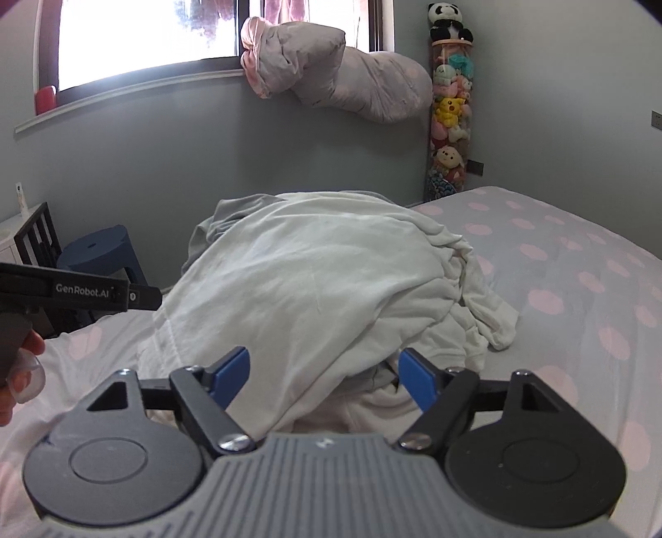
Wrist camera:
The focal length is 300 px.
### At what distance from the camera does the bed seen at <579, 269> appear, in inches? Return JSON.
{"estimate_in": 20.3}

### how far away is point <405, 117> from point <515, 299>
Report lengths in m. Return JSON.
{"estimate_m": 1.308}

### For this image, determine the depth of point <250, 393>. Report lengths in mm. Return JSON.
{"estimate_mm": 192}

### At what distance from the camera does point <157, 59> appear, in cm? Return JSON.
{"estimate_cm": 85.8}

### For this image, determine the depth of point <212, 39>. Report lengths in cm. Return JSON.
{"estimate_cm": 94.8}

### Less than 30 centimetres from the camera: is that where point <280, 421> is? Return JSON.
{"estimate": true}

